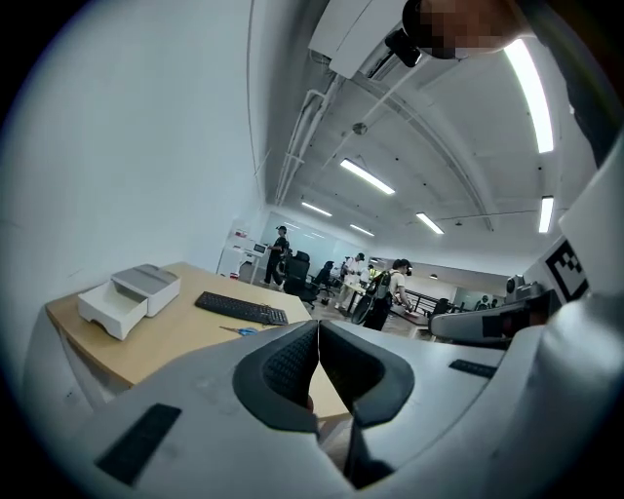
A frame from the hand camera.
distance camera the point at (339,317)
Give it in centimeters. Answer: 302.3 cm
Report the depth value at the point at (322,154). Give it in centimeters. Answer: 321.5 cm
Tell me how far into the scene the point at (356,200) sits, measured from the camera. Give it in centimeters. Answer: 488.8 cm
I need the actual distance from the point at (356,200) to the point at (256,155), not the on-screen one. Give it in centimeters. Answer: 387.0 cm
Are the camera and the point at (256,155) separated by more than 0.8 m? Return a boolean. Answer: true
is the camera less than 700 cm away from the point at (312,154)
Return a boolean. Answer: true
